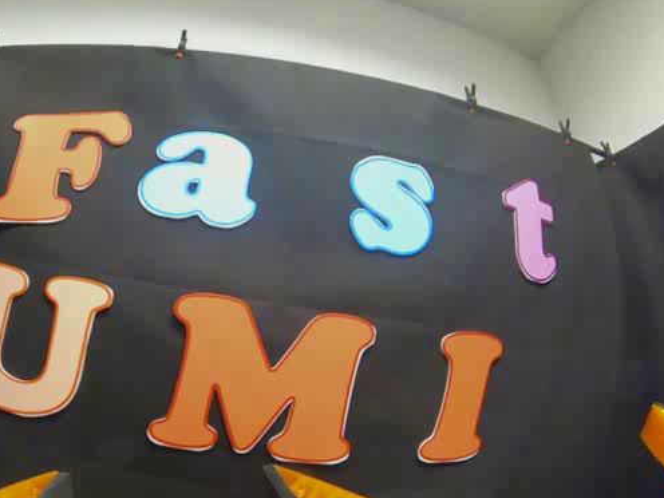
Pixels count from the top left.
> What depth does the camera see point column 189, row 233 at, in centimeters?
The depth is 61.5 centimeters.
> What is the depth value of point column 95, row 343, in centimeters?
Point column 95, row 343 sits about 51.6 centimeters away.
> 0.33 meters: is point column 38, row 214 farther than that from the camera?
yes
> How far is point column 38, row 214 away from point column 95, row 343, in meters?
Close to 0.258 meters.
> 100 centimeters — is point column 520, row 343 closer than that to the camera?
yes
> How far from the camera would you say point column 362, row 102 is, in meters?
Roughly 0.834 meters.
